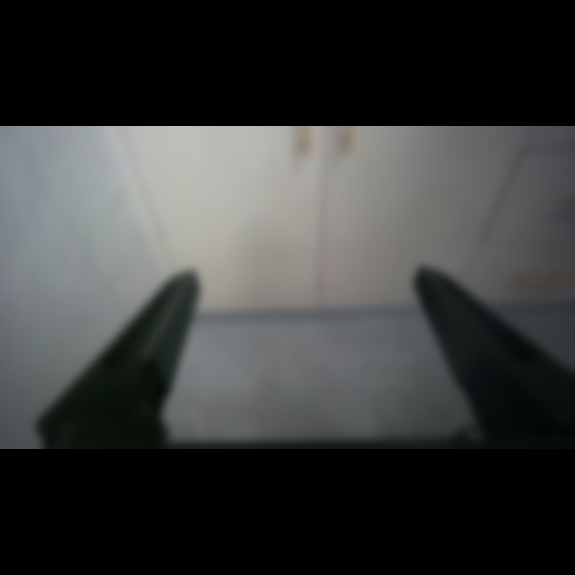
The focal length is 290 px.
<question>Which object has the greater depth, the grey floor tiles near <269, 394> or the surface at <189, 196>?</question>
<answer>The grey floor tiles near <269, 394></answer>
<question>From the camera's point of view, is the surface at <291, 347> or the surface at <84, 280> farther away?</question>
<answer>The surface at <291, 347></answer>
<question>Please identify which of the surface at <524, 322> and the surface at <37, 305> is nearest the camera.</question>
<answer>The surface at <37, 305></answer>
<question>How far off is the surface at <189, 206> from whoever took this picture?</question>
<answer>About 66.1 cm</answer>
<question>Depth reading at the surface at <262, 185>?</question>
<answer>About 63.1 cm</answer>
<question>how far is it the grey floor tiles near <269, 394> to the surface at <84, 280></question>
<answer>About 51.4 cm</answer>
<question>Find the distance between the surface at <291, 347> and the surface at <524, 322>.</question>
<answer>About 76.4 cm</answer>
